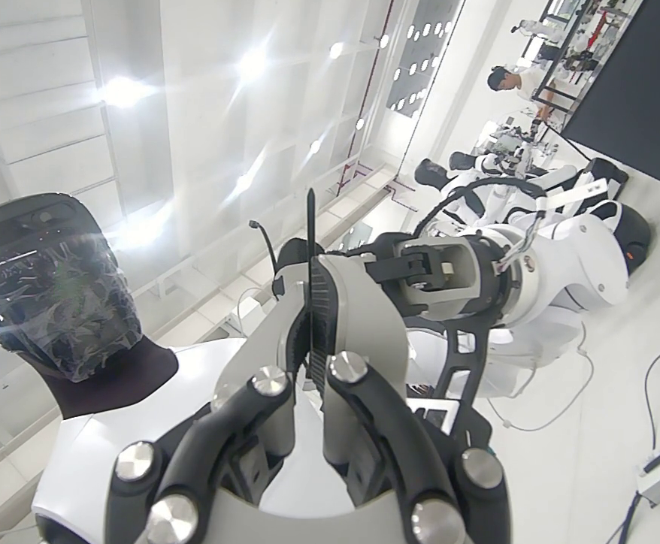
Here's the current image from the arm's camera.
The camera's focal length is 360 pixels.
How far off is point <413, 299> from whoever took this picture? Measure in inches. Approximately 8.1 inches.
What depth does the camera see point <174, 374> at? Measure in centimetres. Around 41.1 centimetres.
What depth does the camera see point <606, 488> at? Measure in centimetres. Depth: 145.6 centimetres.
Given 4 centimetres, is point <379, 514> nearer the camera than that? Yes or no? No
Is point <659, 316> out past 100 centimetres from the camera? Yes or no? Yes
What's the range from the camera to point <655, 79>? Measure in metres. 1.183 metres from the camera.
